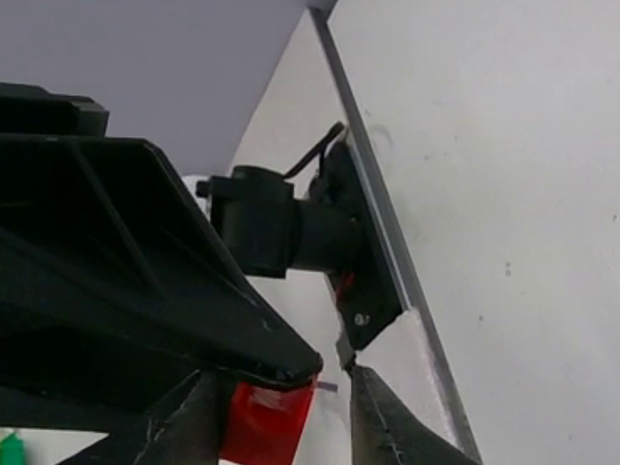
Prompt: What's the extra depth of the spot at <153, 93> beyond the spot at <237, 193> (m)?
Response: About 0.303 meters

Prompt: What's the extra depth of the spot at <536, 232> beyond the red brick at <267, 427> (m)?
Response: About 0.275 meters

Prompt: What's the extra depth of the spot at <341, 81> beyond the spot at <126, 299> (m)?
Response: About 0.535 meters

Prompt: Estimate depth: the spot at <136, 51>. Give it in m.
Response: About 0.769 meters

Prompt: Could you estimate how far the spot at <326, 114> is from the camera (m)?
Response: About 0.683 meters

Prompt: What's the 3D distance the red brick at <267, 427> to the spot at <237, 193> (m)?
Response: About 0.384 meters

